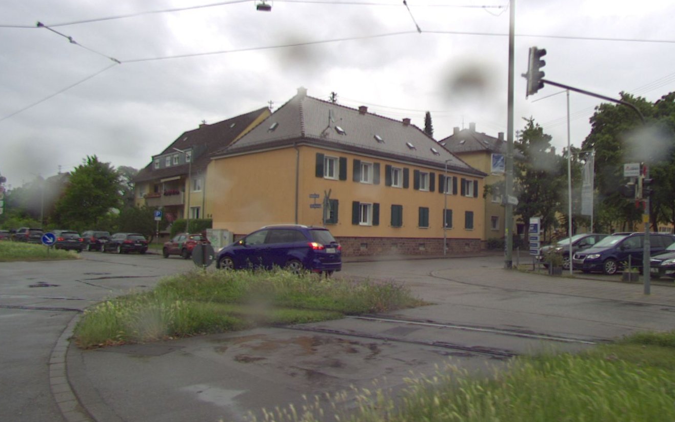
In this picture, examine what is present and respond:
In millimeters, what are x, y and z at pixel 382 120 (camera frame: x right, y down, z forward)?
(3810, -7304, 42210)

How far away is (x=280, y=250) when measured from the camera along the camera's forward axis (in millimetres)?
16099

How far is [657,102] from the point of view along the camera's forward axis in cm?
3789

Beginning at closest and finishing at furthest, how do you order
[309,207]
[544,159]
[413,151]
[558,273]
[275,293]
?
[275,293] → [558,273] → [309,207] → [413,151] → [544,159]

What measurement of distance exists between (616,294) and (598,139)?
25979mm

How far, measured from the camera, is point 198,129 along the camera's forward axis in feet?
208

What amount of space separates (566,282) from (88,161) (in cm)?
5461

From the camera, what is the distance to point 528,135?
149 feet

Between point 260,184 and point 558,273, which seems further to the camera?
point 260,184

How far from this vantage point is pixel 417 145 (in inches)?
1642

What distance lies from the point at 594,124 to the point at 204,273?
31.0 m

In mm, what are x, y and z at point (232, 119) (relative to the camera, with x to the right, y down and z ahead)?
(-11071, -9494, 56218)

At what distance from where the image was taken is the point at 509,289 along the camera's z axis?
14.9 metres

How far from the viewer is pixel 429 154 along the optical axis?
41095 millimetres

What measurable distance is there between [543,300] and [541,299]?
228mm

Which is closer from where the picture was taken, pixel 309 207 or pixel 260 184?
pixel 309 207

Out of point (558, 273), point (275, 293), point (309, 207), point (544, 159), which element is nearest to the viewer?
point (275, 293)

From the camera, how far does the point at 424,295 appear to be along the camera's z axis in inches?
484

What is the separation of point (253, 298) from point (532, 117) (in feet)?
141

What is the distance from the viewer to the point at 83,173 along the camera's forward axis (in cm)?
5758

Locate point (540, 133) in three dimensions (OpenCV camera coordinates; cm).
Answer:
(1807, -671, 4386)

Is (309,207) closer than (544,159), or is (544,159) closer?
(309,207)

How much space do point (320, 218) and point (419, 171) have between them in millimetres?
10304
